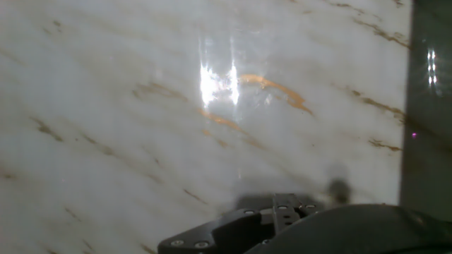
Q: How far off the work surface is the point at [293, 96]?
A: 0 mm
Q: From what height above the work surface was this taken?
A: 430 mm
